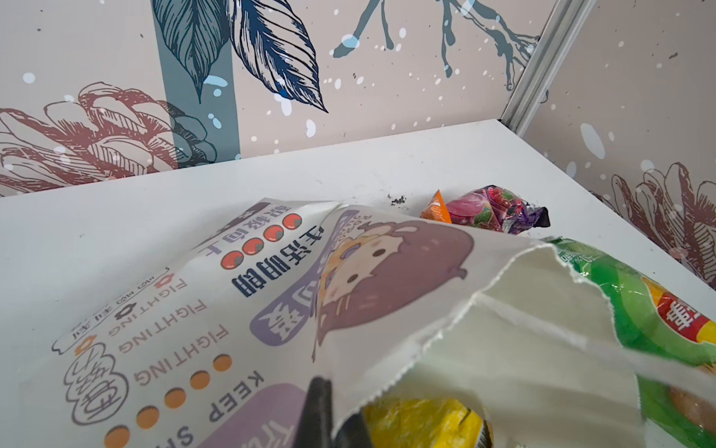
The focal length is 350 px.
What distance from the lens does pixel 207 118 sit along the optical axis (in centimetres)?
45.4

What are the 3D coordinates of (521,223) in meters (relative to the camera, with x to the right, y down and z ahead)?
(0.178, -0.003, 0.409)

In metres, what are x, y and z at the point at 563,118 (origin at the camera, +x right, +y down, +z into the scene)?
(0.384, -0.188, 0.692)

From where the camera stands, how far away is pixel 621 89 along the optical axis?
1.957 ft

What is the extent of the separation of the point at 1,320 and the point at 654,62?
33.51 inches

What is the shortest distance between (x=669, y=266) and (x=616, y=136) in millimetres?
211

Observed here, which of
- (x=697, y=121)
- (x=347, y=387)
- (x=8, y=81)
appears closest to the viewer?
(x=347, y=387)

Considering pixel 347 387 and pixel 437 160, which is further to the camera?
pixel 437 160

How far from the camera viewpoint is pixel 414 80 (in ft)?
1.939

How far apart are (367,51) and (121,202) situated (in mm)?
383

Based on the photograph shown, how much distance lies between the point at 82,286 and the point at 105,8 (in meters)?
0.262

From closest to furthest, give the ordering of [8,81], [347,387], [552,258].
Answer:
[347,387]
[552,258]
[8,81]

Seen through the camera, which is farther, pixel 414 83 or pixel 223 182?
pixel 414 83

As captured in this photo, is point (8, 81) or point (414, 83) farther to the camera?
point (414, 83)

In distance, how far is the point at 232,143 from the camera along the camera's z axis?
494 millimetres

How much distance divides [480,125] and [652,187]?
0.908ft

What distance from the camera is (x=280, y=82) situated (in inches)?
18.74

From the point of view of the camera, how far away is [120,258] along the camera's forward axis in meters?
0.358

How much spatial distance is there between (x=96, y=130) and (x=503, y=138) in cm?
65.5

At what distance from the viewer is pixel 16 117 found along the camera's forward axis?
34.6cm

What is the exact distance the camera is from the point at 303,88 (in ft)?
1.636

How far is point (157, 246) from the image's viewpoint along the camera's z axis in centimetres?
37.6

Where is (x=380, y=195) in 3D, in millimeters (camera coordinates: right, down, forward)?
(30, -40, 507)
